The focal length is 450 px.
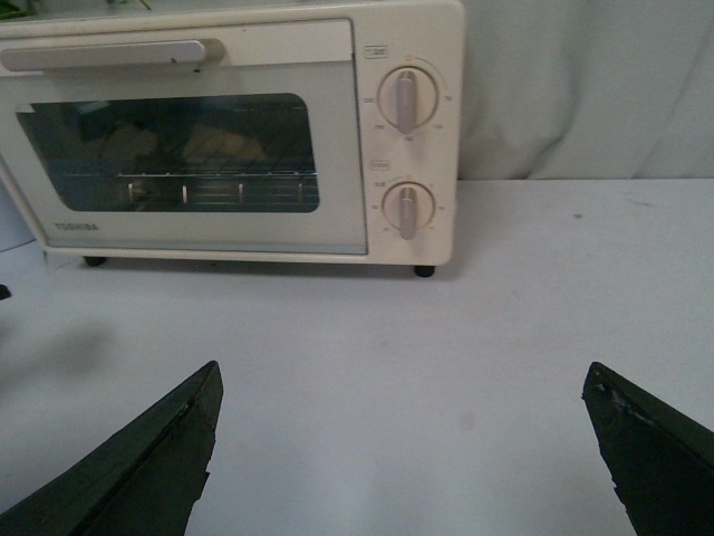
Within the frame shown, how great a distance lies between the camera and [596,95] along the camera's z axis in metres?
0.44

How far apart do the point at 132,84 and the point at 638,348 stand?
383 millimetres

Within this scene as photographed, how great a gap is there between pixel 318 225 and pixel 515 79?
266mm

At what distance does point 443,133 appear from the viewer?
0.918 feet

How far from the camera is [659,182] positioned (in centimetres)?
49.9

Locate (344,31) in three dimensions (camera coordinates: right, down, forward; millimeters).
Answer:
(-8, -139, 254)

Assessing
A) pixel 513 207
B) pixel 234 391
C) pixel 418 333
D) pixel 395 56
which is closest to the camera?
pixel 395 56

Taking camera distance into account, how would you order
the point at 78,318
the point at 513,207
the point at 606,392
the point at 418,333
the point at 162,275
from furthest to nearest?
the point at 513,207 > the point at 162,275 > the point at 78,318 > the point at 418,333 > the point at 606,392

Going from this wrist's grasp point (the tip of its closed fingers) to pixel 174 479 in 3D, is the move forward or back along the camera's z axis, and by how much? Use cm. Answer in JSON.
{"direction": "back", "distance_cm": 2.2}

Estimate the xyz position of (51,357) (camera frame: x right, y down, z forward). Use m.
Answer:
(-0.226, 0.062, 0.325)

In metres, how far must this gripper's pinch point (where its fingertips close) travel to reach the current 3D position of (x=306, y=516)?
0.16

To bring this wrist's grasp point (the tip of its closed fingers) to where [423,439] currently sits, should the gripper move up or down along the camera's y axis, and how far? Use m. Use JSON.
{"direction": "down", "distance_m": 0.072}

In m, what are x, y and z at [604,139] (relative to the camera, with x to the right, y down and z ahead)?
(0.264, -0.144, 0.472)

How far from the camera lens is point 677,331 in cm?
31.2

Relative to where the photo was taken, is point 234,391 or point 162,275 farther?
point 162,275

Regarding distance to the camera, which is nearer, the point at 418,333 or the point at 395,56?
the point at 395,56

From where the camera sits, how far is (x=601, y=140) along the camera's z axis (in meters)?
0.47

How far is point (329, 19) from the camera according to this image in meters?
0.25

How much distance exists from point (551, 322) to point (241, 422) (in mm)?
227

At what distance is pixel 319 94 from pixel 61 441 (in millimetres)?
264

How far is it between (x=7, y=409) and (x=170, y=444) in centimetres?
29.6

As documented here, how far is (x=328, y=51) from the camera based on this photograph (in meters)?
0.26

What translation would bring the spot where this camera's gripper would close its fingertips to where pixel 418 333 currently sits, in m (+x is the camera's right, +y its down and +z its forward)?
(0.036, 0.021, 0.224)

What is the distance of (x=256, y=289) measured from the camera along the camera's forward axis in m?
0.38

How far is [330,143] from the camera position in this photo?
0.975 feet

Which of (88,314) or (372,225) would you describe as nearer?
(372,225)

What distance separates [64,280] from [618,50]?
0.56m
